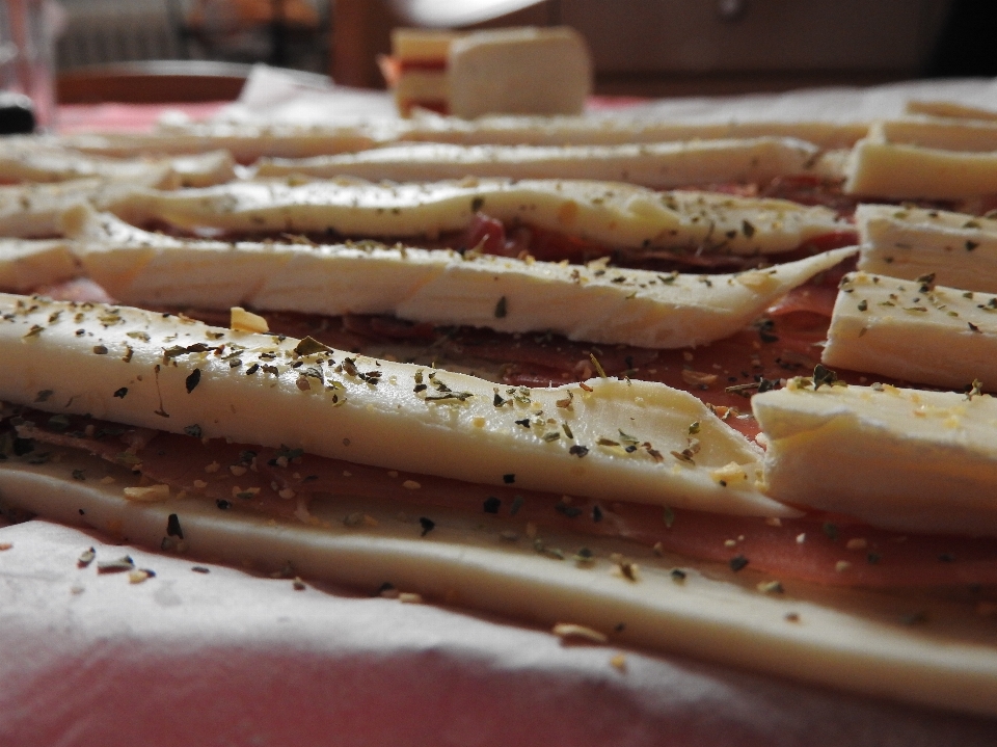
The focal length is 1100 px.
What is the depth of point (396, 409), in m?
0.210
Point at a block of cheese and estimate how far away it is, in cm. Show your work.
Pixel: (489, 71)
Endpoints: (381, 69), (591, 73)
Size in pixels = sqrt((591 - 381)**2 + (73 - 69)**2) = 210 px
Actual size ~ 8.0 cm
Depth = focal length * actual size / size in pixels = 1100 * 8.0 / 210 = 41.9 cm
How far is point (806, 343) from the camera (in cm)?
24.1
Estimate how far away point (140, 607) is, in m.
0.197
